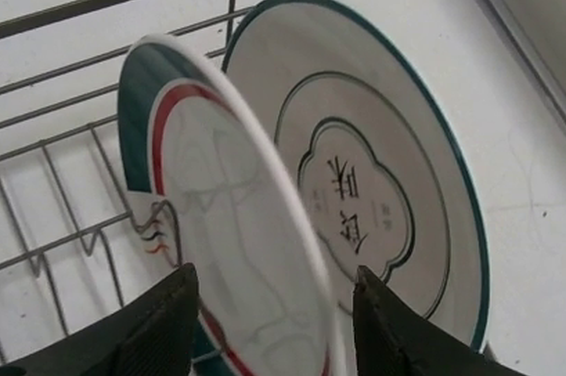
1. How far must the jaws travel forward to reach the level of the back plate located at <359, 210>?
3.5 inches.
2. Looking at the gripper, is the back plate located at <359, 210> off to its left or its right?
Right.
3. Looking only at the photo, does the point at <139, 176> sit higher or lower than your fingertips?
Higher.
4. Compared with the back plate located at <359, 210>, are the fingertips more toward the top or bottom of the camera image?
Bottom.
